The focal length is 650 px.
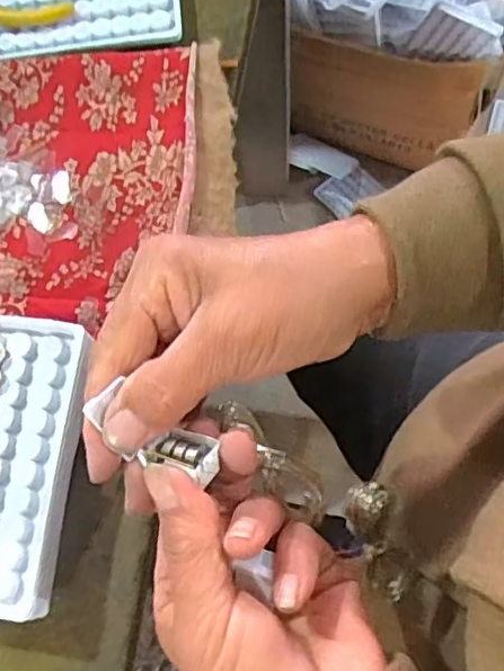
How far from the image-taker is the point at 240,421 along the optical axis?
26.7 cm

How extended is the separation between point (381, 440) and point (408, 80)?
55.7cm

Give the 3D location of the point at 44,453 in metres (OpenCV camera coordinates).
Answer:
(-0.094, 0.053, 0.293)

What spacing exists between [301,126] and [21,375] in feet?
3.012

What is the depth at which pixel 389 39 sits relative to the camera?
33.38 inches

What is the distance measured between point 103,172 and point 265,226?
75.1 cm

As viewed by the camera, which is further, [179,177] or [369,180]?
[369,180]

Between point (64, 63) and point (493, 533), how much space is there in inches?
12.47

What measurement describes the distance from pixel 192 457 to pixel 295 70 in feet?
2.800

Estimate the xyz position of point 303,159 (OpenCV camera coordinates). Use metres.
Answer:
(0.086, -0.292, 1.059)

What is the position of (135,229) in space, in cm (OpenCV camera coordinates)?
(-6.1, -5.6, 33.6)

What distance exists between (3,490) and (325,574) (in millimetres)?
146

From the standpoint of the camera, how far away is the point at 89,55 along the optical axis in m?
0.356

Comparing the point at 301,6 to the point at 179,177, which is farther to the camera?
the point at 301,6

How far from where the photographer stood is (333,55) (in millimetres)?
872

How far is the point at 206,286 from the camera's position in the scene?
23.8 centimetres

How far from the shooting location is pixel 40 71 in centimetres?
35.6

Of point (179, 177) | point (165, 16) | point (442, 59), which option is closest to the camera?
point (179, 177)

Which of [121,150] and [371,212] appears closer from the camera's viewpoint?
[371,212]

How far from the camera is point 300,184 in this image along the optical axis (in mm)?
1062

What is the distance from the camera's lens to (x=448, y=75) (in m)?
0.840

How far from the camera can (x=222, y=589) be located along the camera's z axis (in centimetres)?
21.7

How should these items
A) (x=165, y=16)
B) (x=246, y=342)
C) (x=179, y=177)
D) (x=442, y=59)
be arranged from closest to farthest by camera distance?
1. (x=246, y=342)
2. (x=179, y=177)
3. (x=165, y=16)
4. (x=442, y=59)
